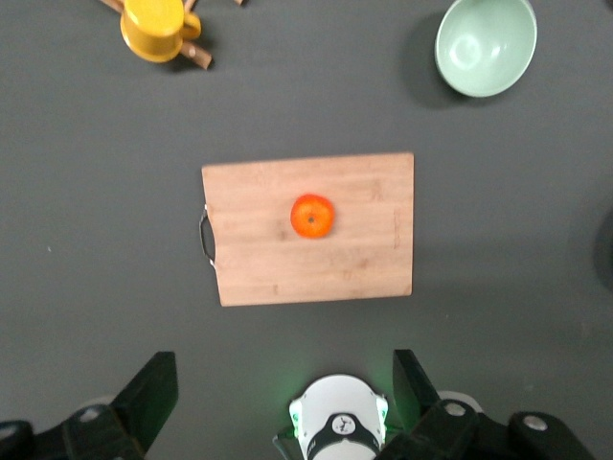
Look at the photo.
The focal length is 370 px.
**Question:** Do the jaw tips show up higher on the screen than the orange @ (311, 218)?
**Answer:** no

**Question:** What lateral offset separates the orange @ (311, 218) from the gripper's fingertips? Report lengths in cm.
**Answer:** 1.3 centimetres right

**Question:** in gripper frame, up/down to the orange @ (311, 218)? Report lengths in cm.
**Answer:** 5.2 centimetres up

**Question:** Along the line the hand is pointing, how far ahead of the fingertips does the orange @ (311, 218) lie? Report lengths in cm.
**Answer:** 38.1 centimetres

